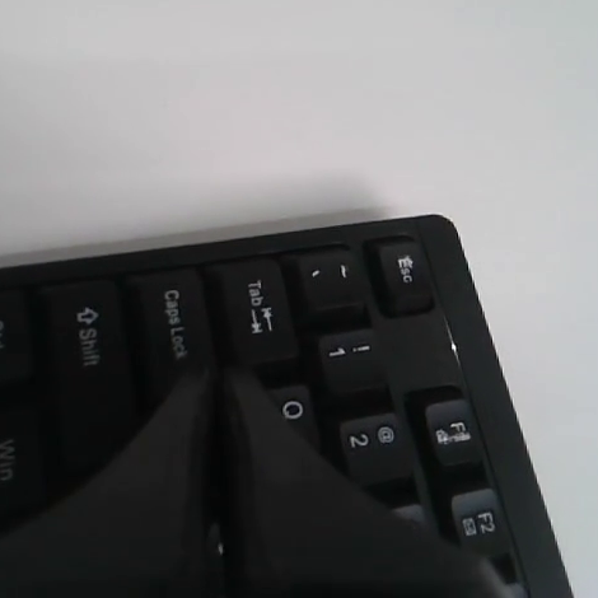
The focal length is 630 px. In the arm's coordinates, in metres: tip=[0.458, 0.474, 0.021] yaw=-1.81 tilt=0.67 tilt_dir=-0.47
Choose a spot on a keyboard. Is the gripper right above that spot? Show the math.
Keyboard: pixel (10, 381)
Where the gripper would land: (189, 445)
Offset right in the picture ≈ -0.040 m
Offset up in the picture ≈ 0.012 m
Picture right, in the arm's axes = (cos(yaw), sin(yaw)) = (cos(-1.81), sin(-1.81)) = (-0.237, -0.972)
Picture up, in the arm's axes = (-sin(yaw), cos(yaw)) = (0.972, -0.237)
Move = offset right × picture right + offset up × picture up = -0.040 × (-0.237, -0.972) + 0.012 × (0.972, -0.237) = (0.021, 0.036) m
Goal = tip + move = (0.458, 0.474) + (0.021, 0.036) = (0.479, 0.510) m
Length of the move = √(0.021² + 0.036²) = 0.042 m
Lined up (within 0.02 m)? 0.042 ≥ 0.02, so no
